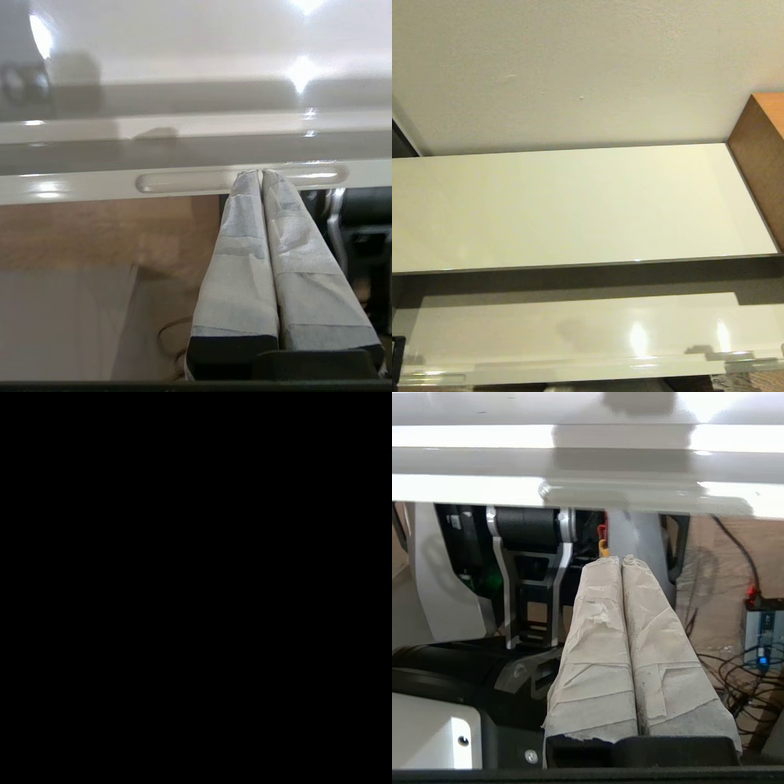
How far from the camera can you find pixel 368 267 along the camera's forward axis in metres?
0.68

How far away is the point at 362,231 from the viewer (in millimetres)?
662

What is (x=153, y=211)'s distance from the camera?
879 mm

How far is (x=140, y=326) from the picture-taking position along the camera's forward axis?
842mm

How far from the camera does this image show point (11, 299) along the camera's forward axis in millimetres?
851

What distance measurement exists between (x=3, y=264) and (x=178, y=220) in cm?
46.3

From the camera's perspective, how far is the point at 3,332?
2.490 ft

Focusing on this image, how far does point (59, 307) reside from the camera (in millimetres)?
813

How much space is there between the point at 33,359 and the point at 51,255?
0.958 ft

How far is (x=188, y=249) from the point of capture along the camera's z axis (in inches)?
36.35

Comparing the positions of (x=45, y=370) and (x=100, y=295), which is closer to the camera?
(x=45, y=370)

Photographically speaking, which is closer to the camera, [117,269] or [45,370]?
[45,370]

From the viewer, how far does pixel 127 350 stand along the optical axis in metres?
0.74

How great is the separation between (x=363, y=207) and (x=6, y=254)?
0.85 metres

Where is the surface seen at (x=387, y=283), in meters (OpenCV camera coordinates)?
(0.383, 0.176, 0.668)

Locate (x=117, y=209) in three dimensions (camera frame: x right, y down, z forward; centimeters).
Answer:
(-18.9, 3.3, 88.1)

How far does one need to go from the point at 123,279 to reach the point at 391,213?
62.6 cm

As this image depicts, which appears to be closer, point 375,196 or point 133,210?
point 375,196

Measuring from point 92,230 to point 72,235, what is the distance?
0.177 feet

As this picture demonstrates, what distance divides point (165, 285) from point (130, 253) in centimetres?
13.2

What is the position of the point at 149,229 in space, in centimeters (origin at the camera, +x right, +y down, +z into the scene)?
(-11.4, 8.5, 90.0)
